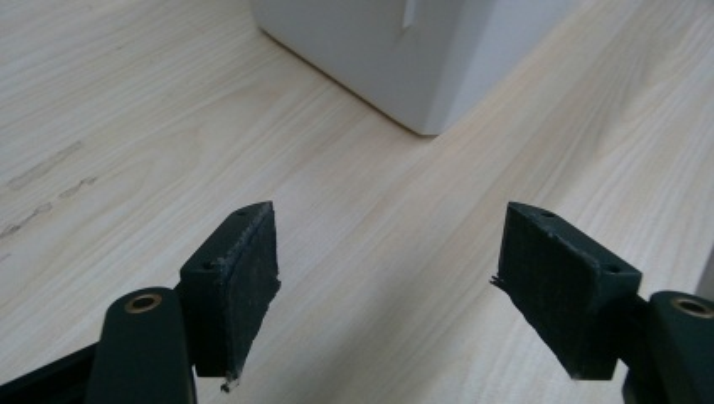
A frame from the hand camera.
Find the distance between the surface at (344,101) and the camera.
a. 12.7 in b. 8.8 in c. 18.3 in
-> b.
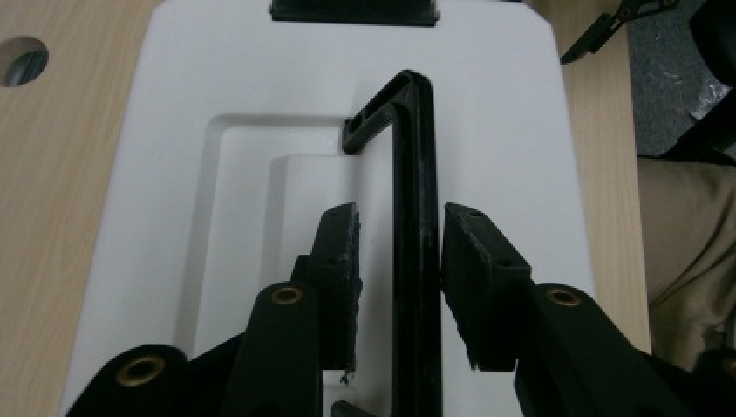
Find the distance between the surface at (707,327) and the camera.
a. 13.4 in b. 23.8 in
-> a.
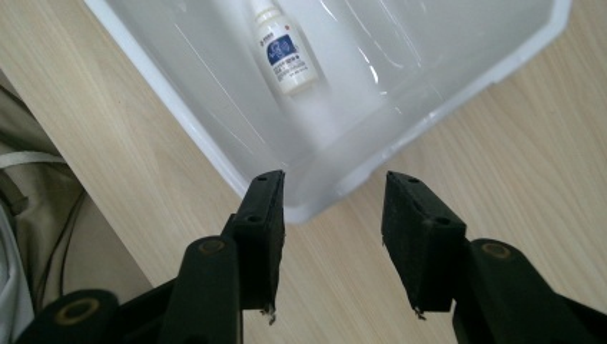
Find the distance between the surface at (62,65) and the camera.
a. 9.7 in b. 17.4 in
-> a.
